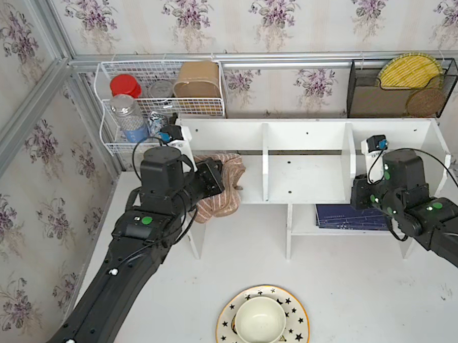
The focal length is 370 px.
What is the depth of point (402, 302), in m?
0.95
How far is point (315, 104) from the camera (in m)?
1.10
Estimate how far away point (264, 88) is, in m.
1.06
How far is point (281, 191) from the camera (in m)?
0.84
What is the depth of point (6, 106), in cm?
78.2
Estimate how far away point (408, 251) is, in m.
0.99
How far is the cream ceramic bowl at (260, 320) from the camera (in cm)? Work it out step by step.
Opposite edges: (235, 320), (286, 320)
Real span ≈ 11.9 cm
Span in the image = 286 - 235 = 51 px
Distance from the camera = focal length * real span / span in the image = 370 * 11.9 / 51 = 86.3 cm
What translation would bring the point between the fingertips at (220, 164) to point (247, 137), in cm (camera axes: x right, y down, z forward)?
4.7, -7.2, 9.6
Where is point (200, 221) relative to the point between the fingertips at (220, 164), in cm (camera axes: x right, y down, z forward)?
-4.5, 12.0, 1.6
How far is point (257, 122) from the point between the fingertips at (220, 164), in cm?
13.4
